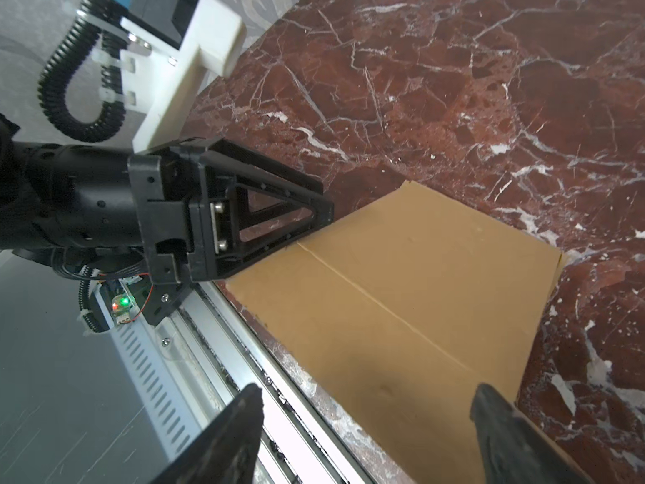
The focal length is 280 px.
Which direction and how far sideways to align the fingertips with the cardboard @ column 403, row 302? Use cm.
2.5 centimetres to the right, roughly.
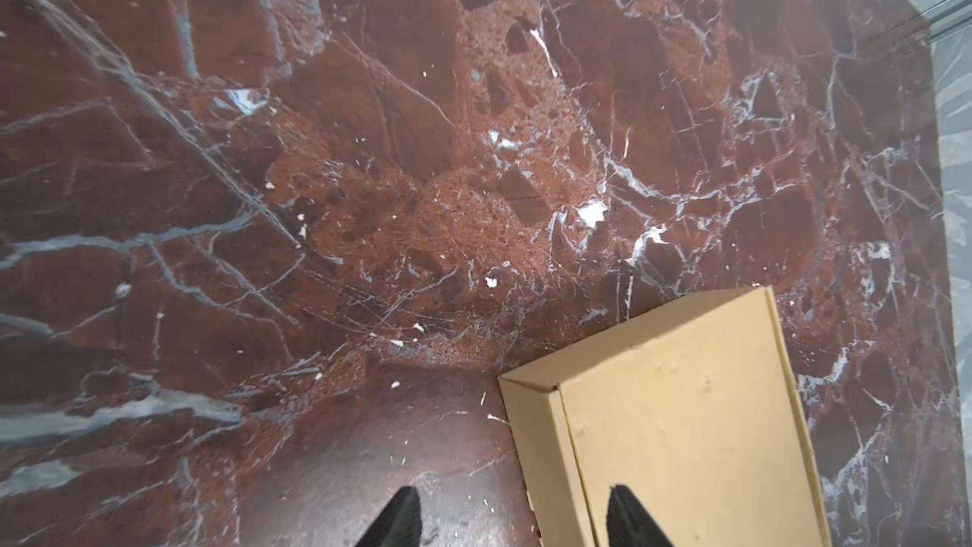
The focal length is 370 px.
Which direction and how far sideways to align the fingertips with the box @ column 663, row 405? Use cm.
6.8 centimetres to the right, roughly.
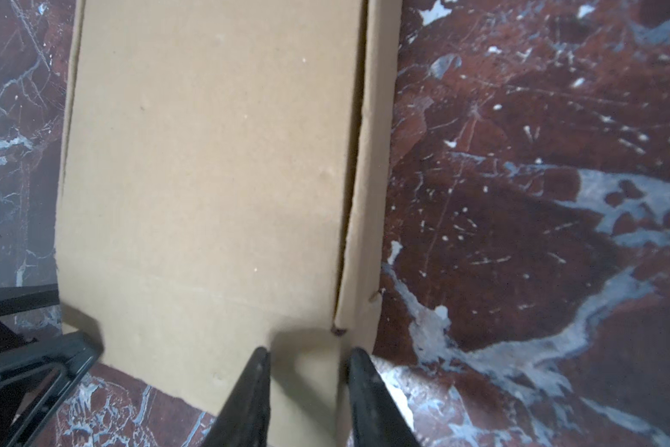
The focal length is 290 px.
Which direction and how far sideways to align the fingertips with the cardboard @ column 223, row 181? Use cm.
2.8 centimetres to the left, roughly.
